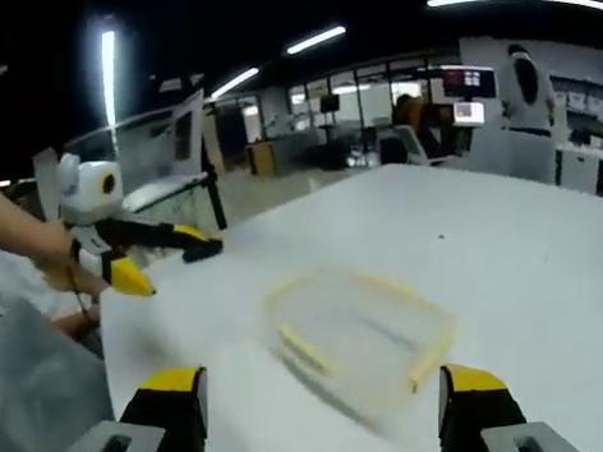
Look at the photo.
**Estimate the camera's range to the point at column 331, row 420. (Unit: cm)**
19.8 cm.

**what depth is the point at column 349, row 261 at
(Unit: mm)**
460 mm.

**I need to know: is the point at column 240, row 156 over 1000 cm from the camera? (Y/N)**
N.

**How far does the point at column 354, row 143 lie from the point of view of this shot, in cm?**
479.6 cm.

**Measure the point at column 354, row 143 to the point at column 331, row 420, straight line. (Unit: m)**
4.997 m.

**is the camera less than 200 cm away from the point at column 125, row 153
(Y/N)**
N.

